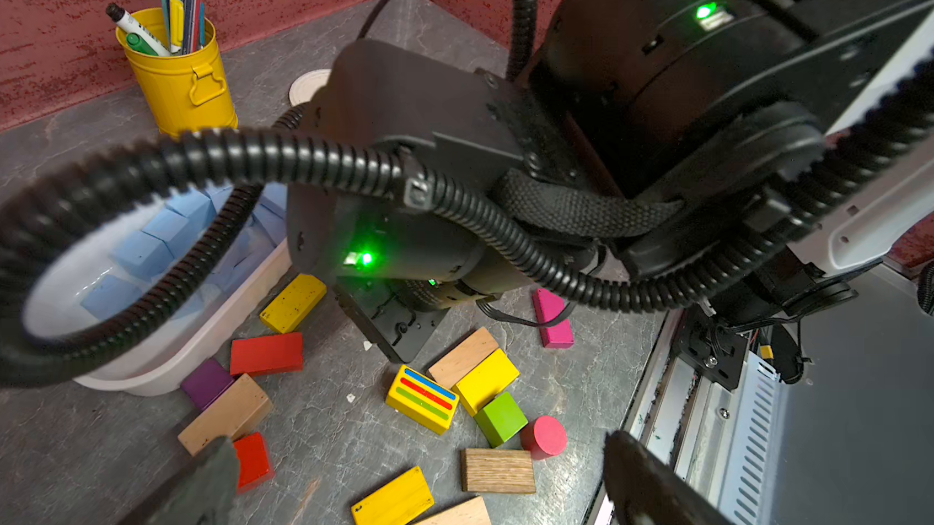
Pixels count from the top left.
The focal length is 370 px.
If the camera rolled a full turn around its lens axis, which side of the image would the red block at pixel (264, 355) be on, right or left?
Left.

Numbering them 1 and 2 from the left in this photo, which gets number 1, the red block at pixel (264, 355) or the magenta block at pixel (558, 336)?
The red block.

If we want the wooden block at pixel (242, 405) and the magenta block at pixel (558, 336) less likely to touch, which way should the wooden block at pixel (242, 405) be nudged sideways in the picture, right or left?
Left.

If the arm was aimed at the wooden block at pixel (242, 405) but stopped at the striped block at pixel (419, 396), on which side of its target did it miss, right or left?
Right.

